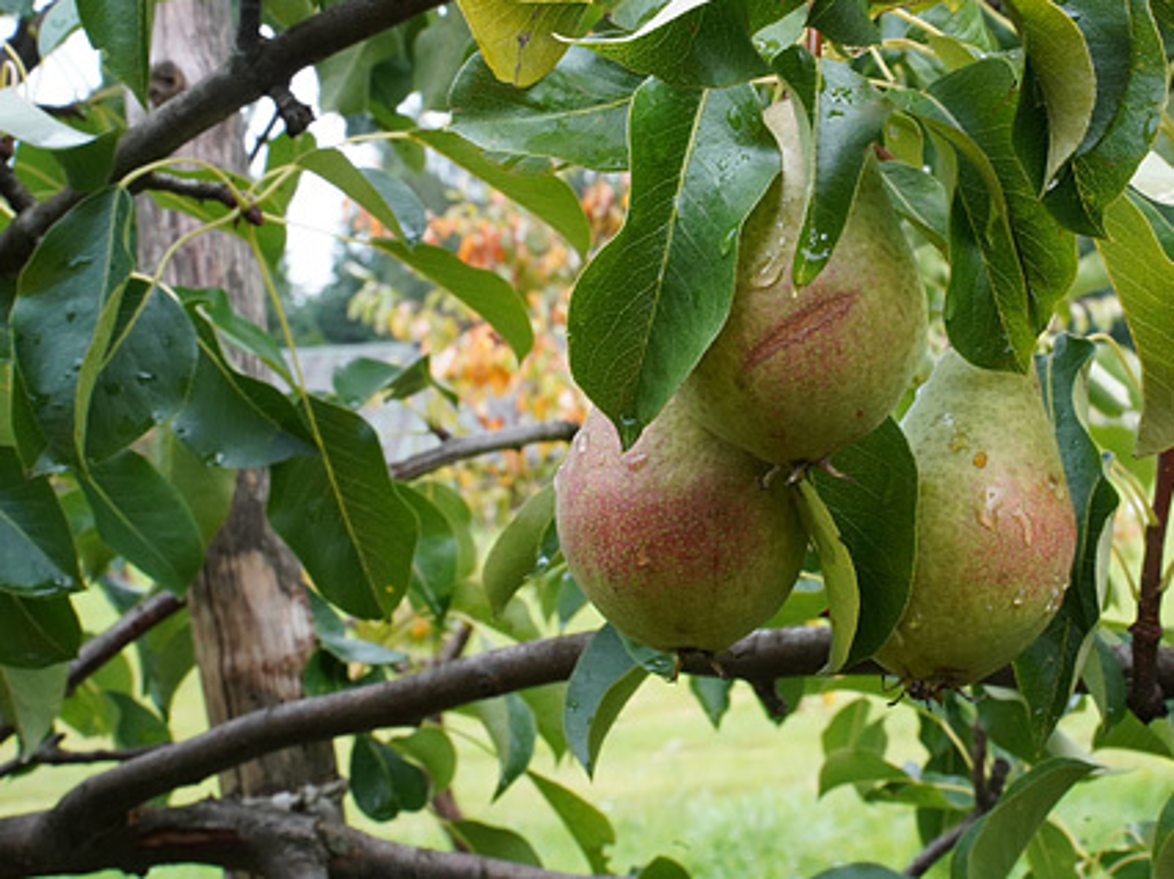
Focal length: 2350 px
- How far back from the lens is the pear seen at (979,527)?
A. 0.845 metres
B. 1.202 metres
C. 0.594 metres
D. 0.417 metres
- C
- Compare the depth of the dark green leaves seen at (668,249) and the twig seen at (1169,464). Which is farther?
A. the dark green leaves
B. the twig
- B
- How long is the dark green leaves seen at (668,249), measured along its longest visible side?
A. 0.080 metres
B. 0.040 metres
- A
